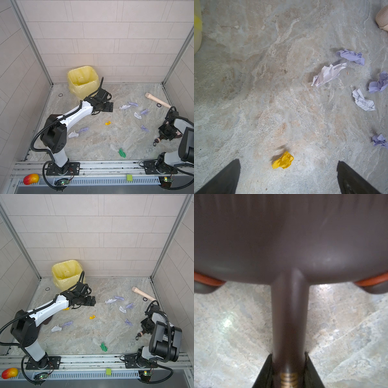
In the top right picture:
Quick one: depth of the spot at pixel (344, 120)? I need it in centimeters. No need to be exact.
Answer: 29
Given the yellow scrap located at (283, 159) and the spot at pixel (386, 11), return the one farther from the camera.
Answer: spot at pixel (386, 11)
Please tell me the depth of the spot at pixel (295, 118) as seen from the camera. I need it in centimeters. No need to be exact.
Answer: 25
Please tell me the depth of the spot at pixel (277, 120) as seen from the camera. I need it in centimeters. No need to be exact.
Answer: 23
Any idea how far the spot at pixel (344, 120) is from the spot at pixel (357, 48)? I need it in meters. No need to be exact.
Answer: 0.20
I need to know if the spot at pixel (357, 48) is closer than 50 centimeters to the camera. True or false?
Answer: True
